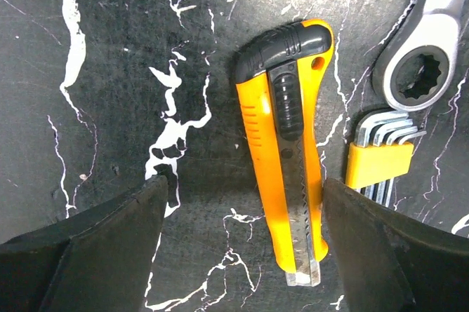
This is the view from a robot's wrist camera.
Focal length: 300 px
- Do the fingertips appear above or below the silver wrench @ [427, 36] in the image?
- Below.
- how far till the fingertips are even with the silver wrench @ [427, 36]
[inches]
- 1.2 inches.
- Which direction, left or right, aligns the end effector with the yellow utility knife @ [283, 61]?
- Right.
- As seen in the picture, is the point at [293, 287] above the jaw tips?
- No.
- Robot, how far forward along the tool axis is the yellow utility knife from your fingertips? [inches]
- 0.6 inches.
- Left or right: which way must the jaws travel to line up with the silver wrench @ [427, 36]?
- Right.
